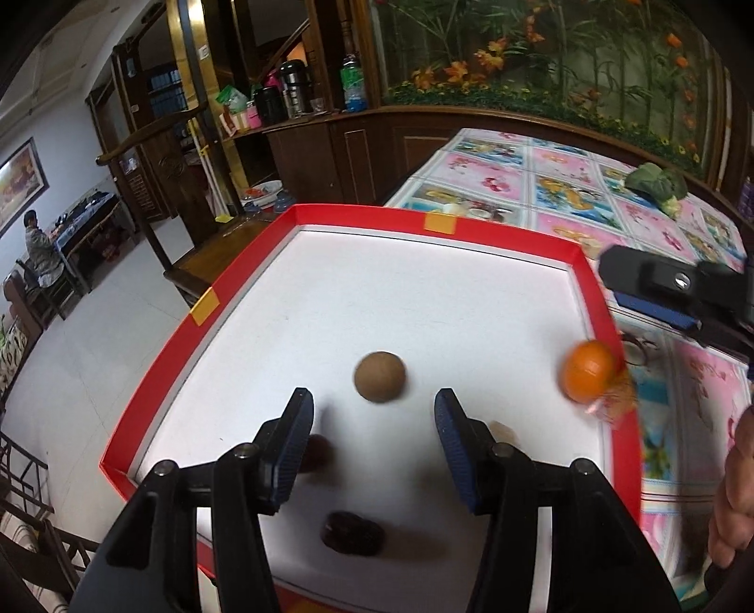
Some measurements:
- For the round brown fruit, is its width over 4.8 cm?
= No.
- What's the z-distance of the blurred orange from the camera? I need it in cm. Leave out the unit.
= 11.5
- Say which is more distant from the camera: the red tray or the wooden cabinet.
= wooden cabinet
